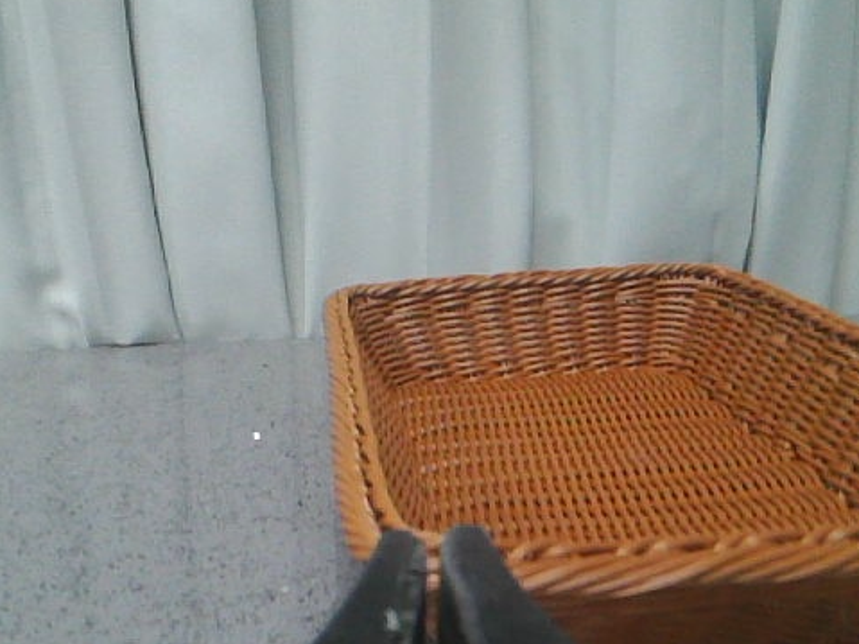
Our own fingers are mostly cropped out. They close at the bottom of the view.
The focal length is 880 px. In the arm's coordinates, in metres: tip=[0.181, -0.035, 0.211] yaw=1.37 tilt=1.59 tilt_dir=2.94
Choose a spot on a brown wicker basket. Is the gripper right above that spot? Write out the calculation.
Brown wicker basket: pixel (642, 549)
Going straight down, the gripper lands: below the image
Gap right in the image ≈ 0.055 m
Gap up in the image ≈ 0.090 m
Image right, in the arm's axes = (cos(yaw), sin(yaw)) = (cos(1.37), sin(1.37)) = (0.199, 0.980)
Image up, in the arm's axes = (-sin(yaw), cos(yaw)) = (-0.980, 0.199)
Move = gap right × image right + gap up × image up = 0.055 × (0.199, 0.980) + 0.090 × (-0.980, 0.199) = (-0.077, 0.072) m
Goal = tip + move = (0.181, -0.035) + (-0.077, 0.072) = (0.104, 0.037) m
Distance to move = √((-0.077)² + 0.072²) = 0.105 m
Lined up (within 0.02 m)? 0.105 ≥ 0.02, so no
